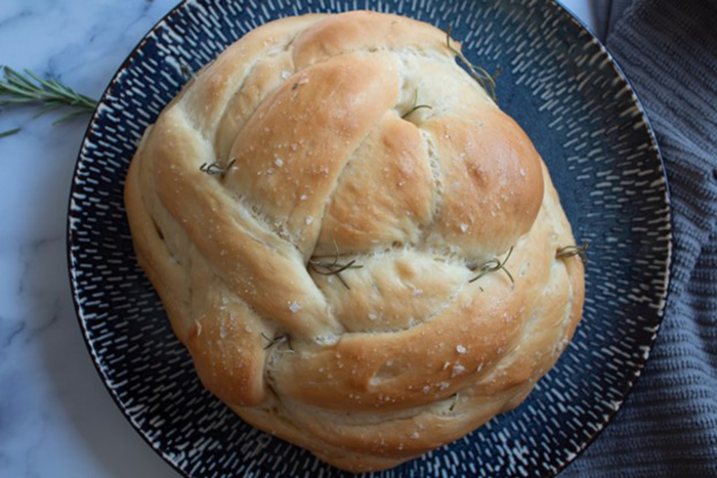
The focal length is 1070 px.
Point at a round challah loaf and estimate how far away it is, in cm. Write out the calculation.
Pixel: (354, 236)
Opposite edges: (211, 64), (498, 408)
Size in pixels = sqrt((498 - 211)**2 + (408 - 64)**2) = 448 px
Real size ~ 18.8 cm
Depth = focal length * real size / size in pixels = 1070 * 18.8 / 448 = 44.9 cm
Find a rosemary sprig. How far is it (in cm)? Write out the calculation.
Pixel: (474, 69)
Opposite edges: (446, 30), (497, 100)
Size in pixels = sqrt((497 - 446)**2 + (100 - 30)**2) = 87 px
Real size ~ 4.4 cm
Depth = focal length * real size / size in pixels = 1070 * 4.4 / 87 = 54.1 cm
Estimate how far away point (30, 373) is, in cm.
54.5
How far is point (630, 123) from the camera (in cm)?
55.0
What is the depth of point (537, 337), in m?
0.478
